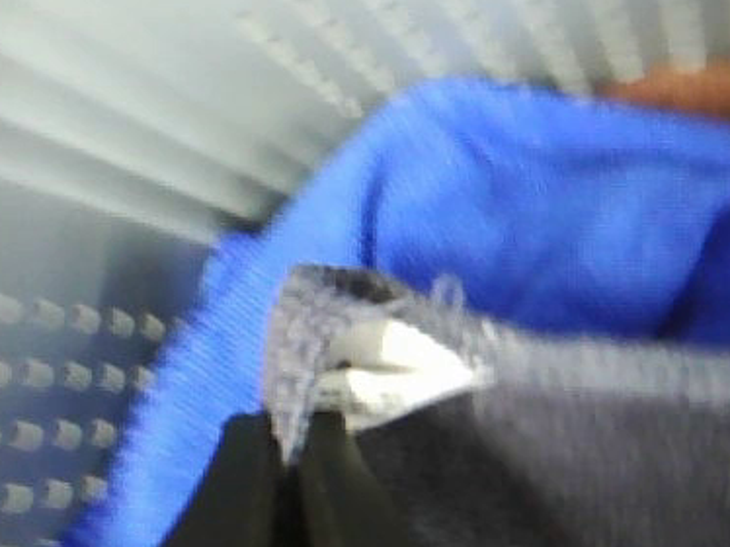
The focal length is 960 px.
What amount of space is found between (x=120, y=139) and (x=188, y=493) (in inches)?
2.49

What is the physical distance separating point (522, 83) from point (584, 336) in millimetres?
54

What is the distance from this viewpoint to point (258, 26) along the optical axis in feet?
0.519

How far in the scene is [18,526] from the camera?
162 millimetres

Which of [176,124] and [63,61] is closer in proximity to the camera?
[63,61]

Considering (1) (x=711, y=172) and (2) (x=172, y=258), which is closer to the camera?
(1) (x=711, y=172)

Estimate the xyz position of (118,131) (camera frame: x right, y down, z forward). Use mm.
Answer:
(-44, -25, 167)

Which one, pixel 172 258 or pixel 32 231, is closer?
pixel 32 231

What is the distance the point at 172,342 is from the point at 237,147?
0.139 feet

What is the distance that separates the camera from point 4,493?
15.9 cm

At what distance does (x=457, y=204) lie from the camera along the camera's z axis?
170 millimetres

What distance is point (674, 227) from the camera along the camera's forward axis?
156 mm

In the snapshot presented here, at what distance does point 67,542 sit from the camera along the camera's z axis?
0.171 meters

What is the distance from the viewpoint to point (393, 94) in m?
0.186

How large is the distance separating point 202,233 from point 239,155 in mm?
20

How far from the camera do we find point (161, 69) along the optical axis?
160mm

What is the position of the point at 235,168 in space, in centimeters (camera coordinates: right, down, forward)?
(-2.7, -2.2, 19.7)

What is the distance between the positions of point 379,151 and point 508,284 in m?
0.036

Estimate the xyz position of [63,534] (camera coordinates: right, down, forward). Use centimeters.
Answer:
(-5.4, 4.7, 17.2)

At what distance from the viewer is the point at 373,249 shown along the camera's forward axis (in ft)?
0.554

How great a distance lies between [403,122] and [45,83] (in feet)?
0.219
